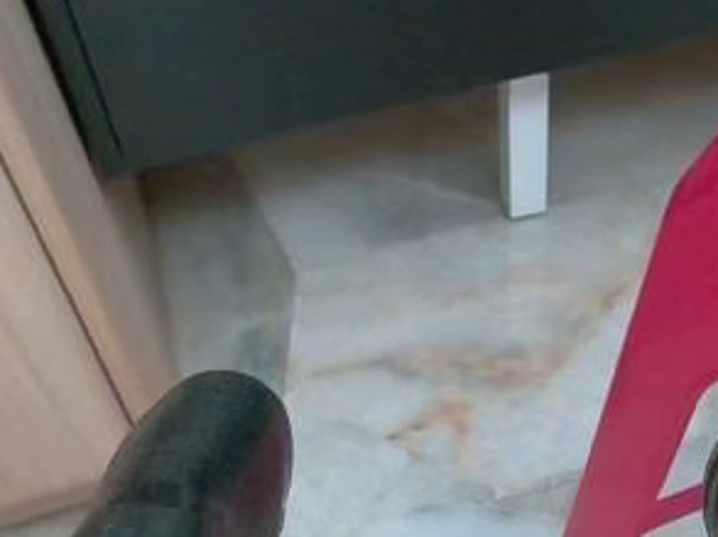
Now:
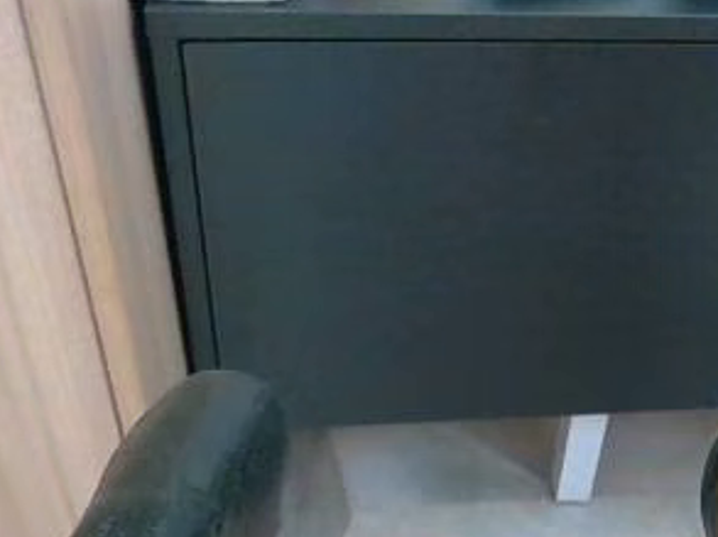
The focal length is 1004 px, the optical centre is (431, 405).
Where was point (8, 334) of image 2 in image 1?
out of view
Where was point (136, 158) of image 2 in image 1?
out of view
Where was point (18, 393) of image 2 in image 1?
out of view
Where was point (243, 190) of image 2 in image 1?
out of view
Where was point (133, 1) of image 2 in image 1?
out of view
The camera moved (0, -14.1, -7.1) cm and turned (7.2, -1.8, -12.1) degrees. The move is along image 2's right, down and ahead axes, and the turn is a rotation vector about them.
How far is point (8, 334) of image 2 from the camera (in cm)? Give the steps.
In image 1: out of view, so can't triangulate
Depth ≈ 52.3 cm
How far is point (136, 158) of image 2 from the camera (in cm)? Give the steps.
In image 1: out of view, so can't triangulate
Depth ≈ 58.3 cm
